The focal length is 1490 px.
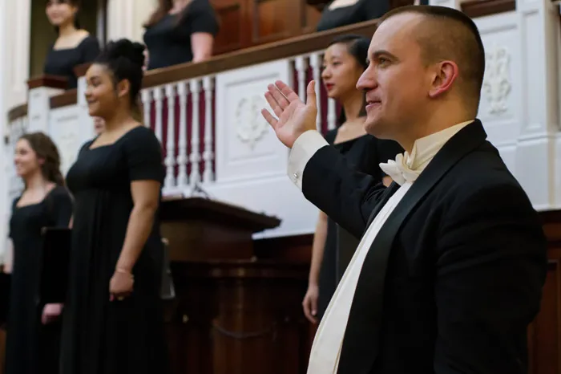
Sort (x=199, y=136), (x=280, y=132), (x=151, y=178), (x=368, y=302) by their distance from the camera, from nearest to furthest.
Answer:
(x=368, y=302), (x=280, y=132), (x=151, y=178), (x=199, y=136)

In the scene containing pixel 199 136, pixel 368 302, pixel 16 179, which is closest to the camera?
pixel 368 302

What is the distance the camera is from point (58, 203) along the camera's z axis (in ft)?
21.9

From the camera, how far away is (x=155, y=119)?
934cm

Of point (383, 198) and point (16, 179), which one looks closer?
point (383, 198)

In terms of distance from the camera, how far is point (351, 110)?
202 inches

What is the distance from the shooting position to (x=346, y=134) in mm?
5043

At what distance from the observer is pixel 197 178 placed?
347 inches

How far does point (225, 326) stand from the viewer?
6361mm

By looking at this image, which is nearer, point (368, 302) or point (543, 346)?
point (368, 302)

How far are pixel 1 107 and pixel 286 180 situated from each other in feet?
19.4

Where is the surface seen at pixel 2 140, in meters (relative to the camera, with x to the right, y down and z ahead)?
(-2.44, -0.41, 13.07)

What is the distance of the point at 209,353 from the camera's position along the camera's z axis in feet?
21.1

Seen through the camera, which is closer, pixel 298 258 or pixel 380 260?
pixel 380 260

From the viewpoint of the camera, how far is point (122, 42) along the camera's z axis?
573 centimetres

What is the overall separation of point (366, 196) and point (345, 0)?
561 centimetres

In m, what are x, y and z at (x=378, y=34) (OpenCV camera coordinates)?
(0.17, -0.26, 2.54)

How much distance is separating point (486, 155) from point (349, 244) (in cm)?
245

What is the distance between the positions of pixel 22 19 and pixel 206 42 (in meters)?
4.96

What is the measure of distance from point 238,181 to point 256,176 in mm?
157

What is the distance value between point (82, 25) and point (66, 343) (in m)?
9.91

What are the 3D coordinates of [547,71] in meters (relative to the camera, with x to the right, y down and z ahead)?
(1.19, -0.51, 6.63)

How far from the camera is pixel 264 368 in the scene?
21.0ft
